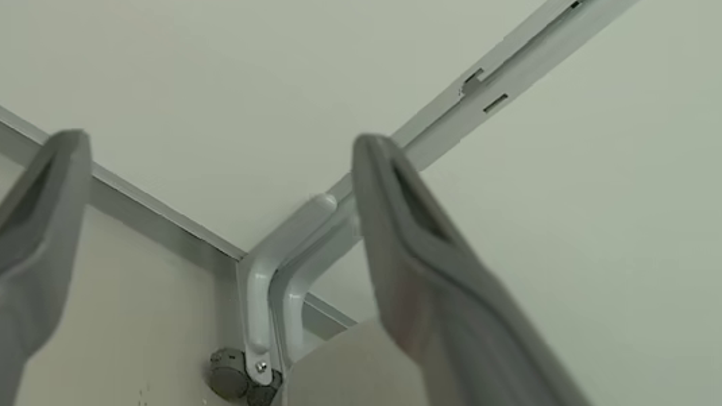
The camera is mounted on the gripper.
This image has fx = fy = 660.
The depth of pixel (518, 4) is 81.6 cm.
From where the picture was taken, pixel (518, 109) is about 91.6 cm away.
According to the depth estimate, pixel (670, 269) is 119.7 cm from the camera.
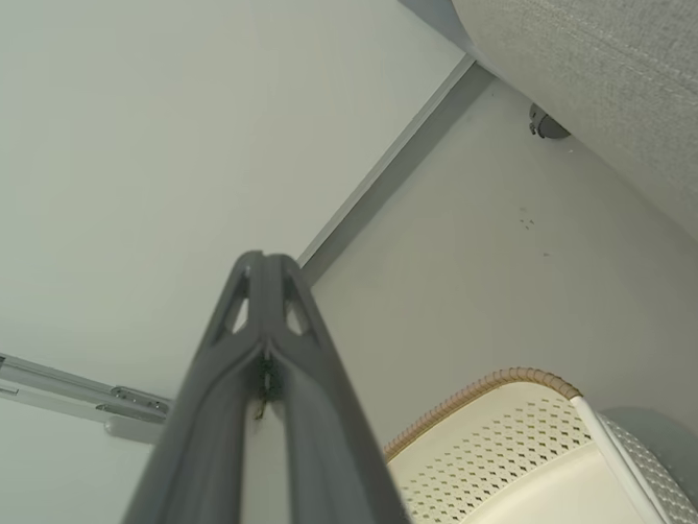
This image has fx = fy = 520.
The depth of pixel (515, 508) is 56.5 cm.
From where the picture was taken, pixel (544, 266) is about 65.8 cm away.
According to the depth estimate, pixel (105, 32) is 63.2 cm from the camera.
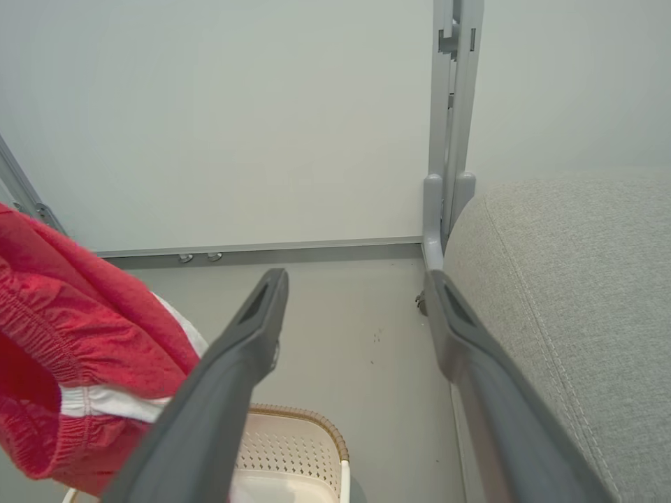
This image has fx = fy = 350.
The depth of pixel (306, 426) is 42.4 cm.
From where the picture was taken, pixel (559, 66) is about 58.4 cm away.
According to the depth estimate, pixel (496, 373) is 7.0 cm from the camera.
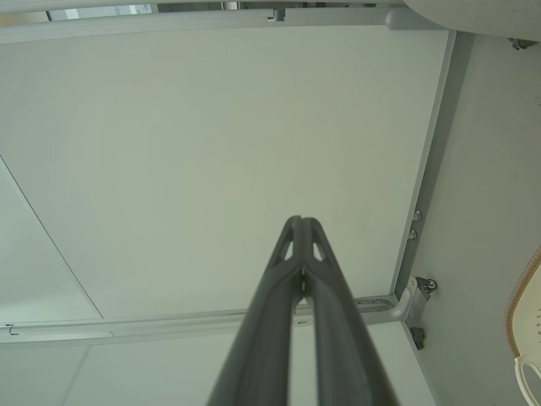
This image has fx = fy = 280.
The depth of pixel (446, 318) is 82.6 cm.
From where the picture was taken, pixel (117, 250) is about 95.4 cm away.
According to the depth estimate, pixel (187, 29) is 62.1 cm from the camera.
